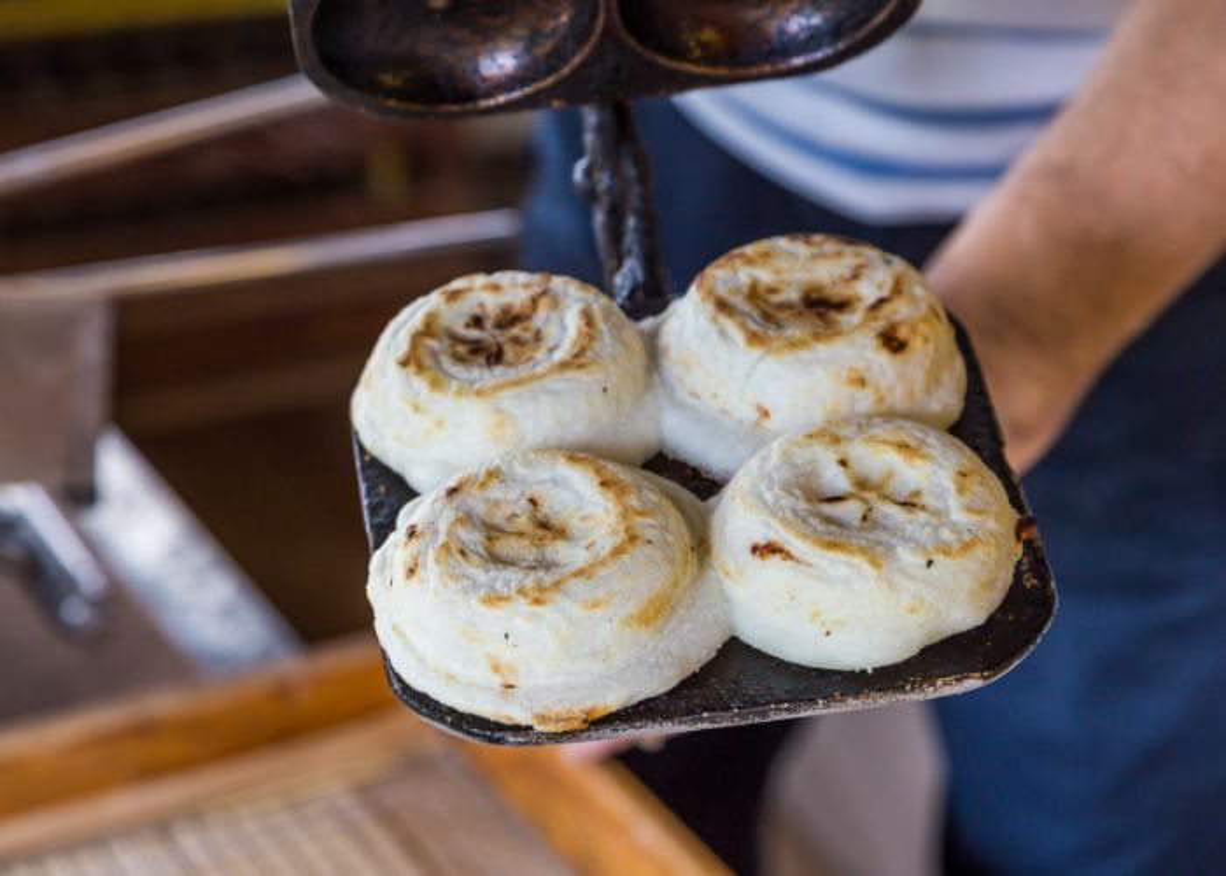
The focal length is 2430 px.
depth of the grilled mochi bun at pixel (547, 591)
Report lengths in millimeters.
590 millimeters or so.
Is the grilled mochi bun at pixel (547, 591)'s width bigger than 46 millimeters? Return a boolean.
true
